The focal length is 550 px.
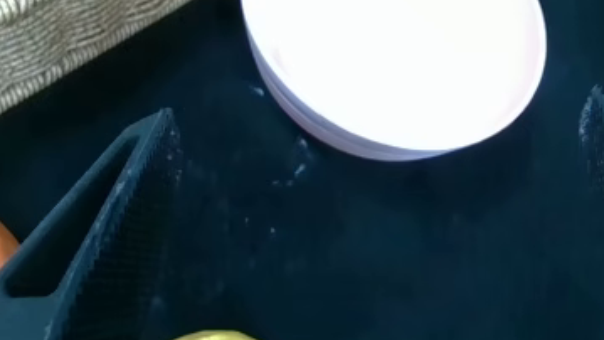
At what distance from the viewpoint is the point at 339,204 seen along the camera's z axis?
283 millimetres

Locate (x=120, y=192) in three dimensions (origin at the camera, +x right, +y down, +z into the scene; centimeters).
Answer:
(-2.8, 0.3, 8.8)

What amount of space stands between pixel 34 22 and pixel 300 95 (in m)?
0.117

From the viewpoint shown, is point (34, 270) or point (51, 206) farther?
point (51, 206)

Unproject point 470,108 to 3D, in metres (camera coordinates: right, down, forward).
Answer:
(0.080, -0.029, 0.251)

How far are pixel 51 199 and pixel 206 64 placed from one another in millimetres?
101

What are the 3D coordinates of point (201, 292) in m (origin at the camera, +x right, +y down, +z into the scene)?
(-0.045, 0.055, 0.255)

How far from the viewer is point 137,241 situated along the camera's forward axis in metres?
0.093

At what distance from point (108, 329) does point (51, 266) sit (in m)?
0.012

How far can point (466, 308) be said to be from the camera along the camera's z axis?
0.276 m

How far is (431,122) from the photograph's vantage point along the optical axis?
247 millimetres

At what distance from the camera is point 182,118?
282 millimetres

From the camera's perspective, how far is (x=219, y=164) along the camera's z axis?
0.911ft

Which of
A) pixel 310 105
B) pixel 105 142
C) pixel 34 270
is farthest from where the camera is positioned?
pixel 105 142

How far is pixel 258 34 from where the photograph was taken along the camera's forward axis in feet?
0.751

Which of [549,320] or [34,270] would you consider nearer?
[34,270]

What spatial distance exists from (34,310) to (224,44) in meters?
0.245

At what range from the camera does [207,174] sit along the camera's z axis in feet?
0.902

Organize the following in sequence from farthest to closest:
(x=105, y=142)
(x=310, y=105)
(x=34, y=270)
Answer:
(x=105, y=142), (x=310, y=105), (x=34, y=270)

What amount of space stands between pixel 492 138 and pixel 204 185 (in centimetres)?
16.8

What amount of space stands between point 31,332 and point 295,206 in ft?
0.694

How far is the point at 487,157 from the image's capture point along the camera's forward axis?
0.310 m

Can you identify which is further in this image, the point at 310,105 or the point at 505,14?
the point at 505,14
